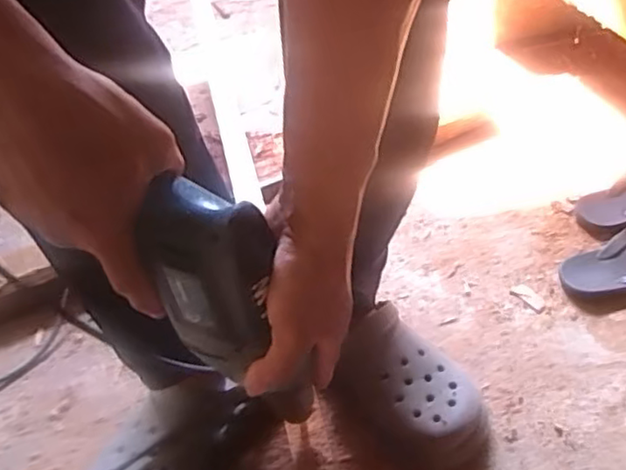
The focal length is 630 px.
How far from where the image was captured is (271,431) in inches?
26.22

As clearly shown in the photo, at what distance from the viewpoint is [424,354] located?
0.65 m

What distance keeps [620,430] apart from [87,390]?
596 millimetres

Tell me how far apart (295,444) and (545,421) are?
0.964 feet

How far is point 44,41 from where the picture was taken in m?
0.32

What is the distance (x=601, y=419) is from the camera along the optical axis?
61.6cm

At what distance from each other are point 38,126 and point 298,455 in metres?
0.30

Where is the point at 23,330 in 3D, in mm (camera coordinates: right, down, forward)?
(-356, 123, 849)

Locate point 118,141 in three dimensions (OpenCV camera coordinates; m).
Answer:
(-0.095, -0.046, 0.344)

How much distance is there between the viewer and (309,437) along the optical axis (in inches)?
19.65

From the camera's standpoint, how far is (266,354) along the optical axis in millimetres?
394

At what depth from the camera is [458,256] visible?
842mm

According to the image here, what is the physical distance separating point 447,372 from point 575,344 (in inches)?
7.10

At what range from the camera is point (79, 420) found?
0.73 meters

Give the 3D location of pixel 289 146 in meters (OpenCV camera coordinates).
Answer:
(-0.011, -0.048, 0.362)

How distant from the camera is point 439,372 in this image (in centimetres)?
63.8

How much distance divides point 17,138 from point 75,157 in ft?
0.08
